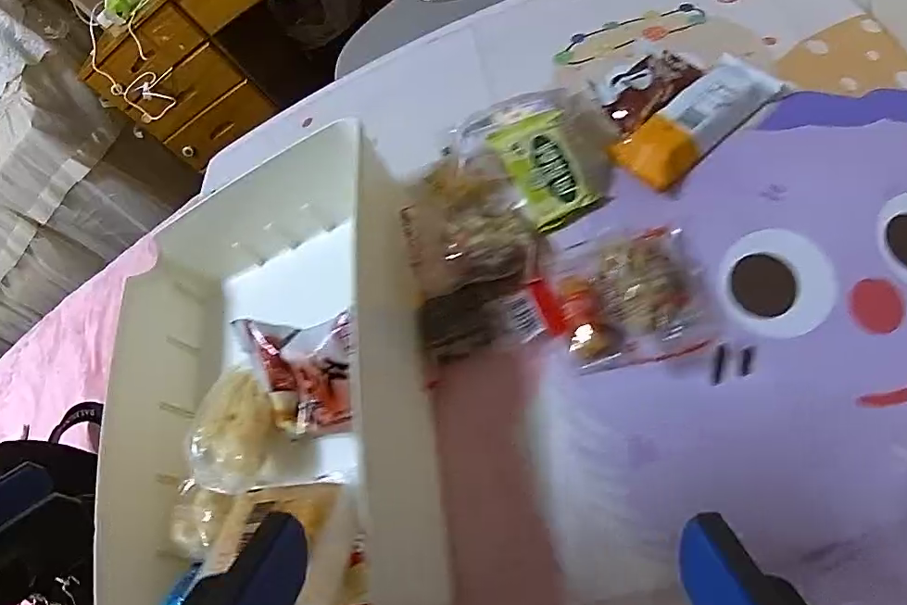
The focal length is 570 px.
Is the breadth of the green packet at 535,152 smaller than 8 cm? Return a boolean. True
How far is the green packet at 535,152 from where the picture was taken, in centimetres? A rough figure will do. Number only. 33
